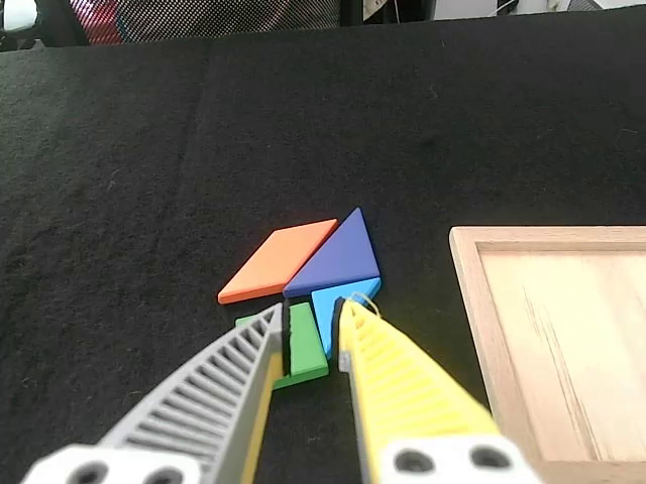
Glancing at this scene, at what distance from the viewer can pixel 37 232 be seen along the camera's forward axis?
0.850 ft

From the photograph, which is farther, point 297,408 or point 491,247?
point 491,247

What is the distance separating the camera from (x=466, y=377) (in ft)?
0.637

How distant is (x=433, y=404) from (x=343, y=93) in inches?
10.90

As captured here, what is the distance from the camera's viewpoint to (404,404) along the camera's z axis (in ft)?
0.304

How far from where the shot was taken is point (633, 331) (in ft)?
0.666

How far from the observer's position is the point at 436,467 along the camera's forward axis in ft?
0.236

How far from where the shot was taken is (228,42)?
0.390 metres

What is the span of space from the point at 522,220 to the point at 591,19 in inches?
9.76

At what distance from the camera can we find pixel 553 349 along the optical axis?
19.9 centimetres

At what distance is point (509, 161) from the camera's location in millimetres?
276

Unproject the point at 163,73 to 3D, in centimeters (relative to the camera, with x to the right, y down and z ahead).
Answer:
(-11.8, -12.9, 36.4)

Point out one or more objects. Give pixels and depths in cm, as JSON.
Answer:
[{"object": "light blue triangle", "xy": [325, 304], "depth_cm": 20.8}, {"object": "orange parallelogram", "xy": [278, 260], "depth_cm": 22.7}, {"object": "dark blue triangle", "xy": [338, 257], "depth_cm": 22.5}, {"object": "green square", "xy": [304, 353], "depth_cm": 19.2}]

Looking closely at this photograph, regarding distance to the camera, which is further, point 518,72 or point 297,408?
point 518,72

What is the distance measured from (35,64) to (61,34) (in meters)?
0.229

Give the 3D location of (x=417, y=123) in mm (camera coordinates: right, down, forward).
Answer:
(70, -75, 305)

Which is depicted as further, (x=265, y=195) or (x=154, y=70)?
(x=154, y=70)

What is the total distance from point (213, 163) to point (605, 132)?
0.247 meters
